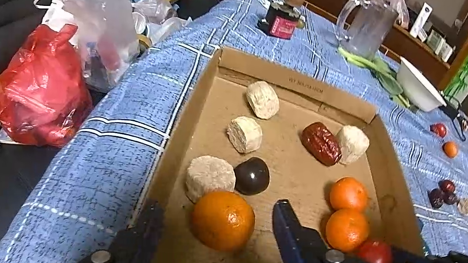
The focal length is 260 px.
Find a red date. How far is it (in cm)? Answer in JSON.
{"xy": [321, 144], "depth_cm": 22.6}
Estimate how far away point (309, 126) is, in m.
0.235
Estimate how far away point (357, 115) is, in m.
0.279
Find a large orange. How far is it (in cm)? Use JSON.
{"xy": [224, 221], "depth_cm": 13.3}
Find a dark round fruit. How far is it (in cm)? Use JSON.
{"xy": [252, 175], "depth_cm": 17.7}
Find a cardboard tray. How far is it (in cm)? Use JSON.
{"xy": [304, 88], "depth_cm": 27.5}
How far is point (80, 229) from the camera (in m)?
0.128
